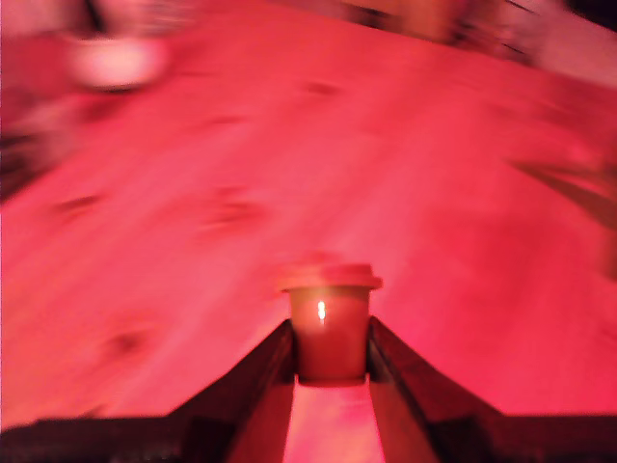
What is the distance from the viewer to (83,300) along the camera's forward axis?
1.079ft

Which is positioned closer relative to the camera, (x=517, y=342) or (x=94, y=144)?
(x=517, y=342)

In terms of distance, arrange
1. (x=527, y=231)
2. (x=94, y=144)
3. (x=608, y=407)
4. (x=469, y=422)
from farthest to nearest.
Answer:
(x=94, y=144) > (x=527, y=231) > (x=608, y=407) > (x=469, y=422)

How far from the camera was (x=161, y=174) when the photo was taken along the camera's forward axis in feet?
1.399

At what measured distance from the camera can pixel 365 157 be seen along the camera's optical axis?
1.433 ft

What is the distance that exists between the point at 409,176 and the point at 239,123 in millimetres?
195

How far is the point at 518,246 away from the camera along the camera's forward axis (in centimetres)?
35.3

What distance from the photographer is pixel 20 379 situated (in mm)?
290

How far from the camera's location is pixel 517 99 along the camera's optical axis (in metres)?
0.495

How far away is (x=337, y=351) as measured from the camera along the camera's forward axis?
0.112 metres

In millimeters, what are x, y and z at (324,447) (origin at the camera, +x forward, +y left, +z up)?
(260, -10, -127)

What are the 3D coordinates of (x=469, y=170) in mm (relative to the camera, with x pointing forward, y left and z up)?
(417, -154, 59)

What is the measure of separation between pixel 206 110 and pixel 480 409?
48.1 cm

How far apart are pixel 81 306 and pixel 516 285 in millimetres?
323

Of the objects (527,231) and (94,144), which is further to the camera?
(94,144)

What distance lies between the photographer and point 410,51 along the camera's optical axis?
0.584m

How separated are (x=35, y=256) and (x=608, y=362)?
430mm
